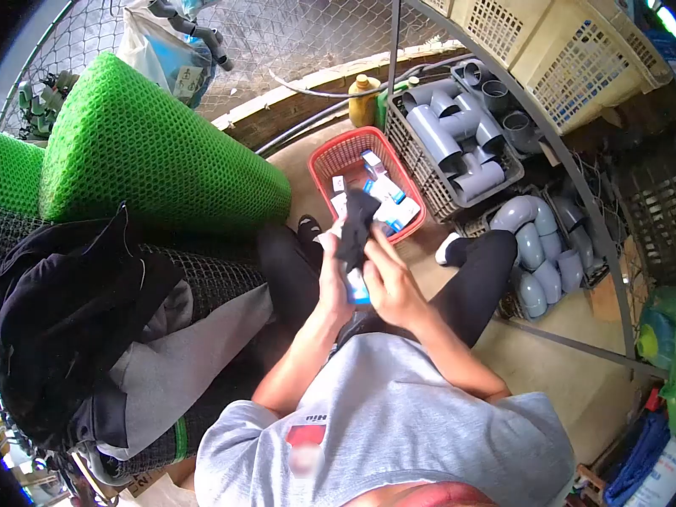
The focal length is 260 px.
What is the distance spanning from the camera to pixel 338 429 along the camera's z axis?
0.736 feet

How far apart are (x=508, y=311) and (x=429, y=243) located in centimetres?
46.0

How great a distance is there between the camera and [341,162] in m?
1.121

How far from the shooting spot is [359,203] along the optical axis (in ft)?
1.250

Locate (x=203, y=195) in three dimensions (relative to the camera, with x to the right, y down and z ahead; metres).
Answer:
(-0.396, -0.170, 0.676)

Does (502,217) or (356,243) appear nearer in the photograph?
(356,243)

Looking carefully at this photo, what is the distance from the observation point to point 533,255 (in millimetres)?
751

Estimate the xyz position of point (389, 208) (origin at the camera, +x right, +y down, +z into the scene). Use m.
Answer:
(0.186, -0.167, 0.936)

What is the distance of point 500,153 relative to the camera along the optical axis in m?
0.770

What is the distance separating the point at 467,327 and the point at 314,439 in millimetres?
493

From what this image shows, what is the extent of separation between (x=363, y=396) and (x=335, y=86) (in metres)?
1.226

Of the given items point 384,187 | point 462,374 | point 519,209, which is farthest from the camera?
point 384,187

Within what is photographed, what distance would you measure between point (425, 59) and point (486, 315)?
1198 mm

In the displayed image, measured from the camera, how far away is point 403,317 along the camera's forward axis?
0.359 meters

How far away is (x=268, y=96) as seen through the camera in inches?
40.95

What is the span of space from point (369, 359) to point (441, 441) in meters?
0.211

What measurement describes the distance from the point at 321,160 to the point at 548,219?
3.075 feet

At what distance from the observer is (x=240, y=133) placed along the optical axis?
3.729 ft

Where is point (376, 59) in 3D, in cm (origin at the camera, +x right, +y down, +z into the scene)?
(17.2, -93.9, 99.6)

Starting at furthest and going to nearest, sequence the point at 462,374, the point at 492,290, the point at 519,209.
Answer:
the point at 519,209 → the point at 492,290 → the point at 462,374

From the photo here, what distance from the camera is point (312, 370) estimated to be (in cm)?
40.0

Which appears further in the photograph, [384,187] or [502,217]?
[384,187]
